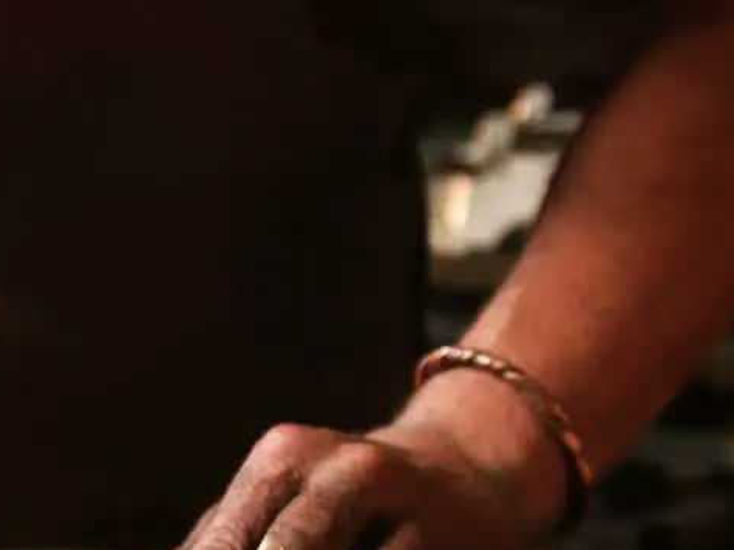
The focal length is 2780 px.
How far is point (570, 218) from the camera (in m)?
1.101
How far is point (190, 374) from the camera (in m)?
1.143
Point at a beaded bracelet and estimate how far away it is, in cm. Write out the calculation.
Position in the image: (532, 402)
Edge pixels: (442, 346), (592, 479)
Size in pixels = √((592 - 442)² + (479 - 346)²) = 200 px
Actual size ≈ 7.5 cm
Distance from the camera = focal length × actual size / size in pixels = 2780 × 7.5 / 200 = 104.2 cm
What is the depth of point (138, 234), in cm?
112.5
